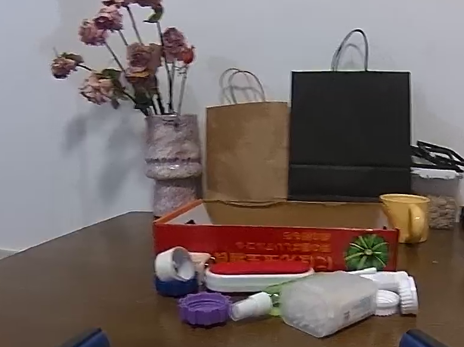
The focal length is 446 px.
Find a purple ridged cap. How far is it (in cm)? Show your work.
Pixel: (203, 309)
Edges: (178, 309), (230, 309)
Apparent size = 230 - 178 = 52 px
True size ≈ 5.2 cm
Depth = focal length * true size / apparent size = 446 * 5.2 / 52 = 44.6 cm
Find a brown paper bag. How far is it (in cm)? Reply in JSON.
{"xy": [246, 150], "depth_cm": 98.3}
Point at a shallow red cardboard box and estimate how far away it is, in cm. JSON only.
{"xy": [276, 246], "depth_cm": 57.1}
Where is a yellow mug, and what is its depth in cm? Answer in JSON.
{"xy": [406, 215], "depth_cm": 74.4}
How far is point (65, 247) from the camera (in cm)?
75.0
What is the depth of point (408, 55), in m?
0.91
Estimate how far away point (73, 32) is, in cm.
110.4
